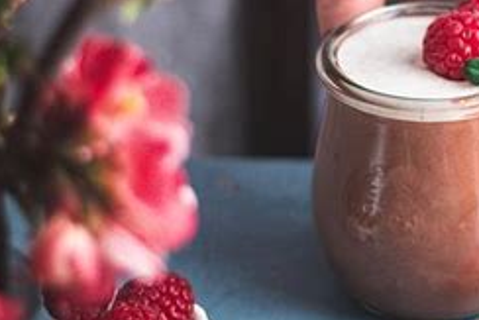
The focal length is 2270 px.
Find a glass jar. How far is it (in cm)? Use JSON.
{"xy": [426, 173], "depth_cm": 63.0}
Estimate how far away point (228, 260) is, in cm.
69.1
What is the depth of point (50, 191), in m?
0.46
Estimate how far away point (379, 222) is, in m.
0.64
